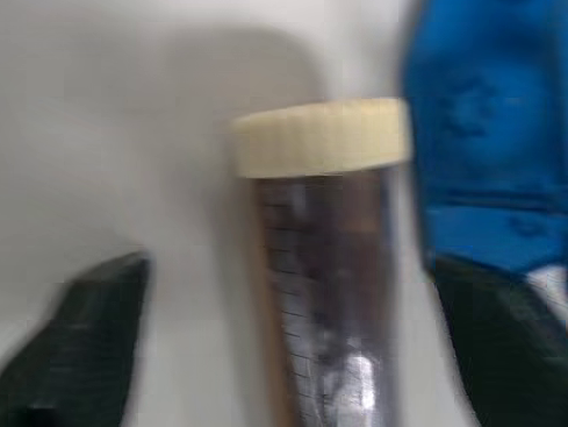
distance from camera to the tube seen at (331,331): 3.8 inches
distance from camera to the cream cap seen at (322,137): 3.4 inches
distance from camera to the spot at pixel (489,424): 3.1 inches
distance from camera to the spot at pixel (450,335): 3.8 inches
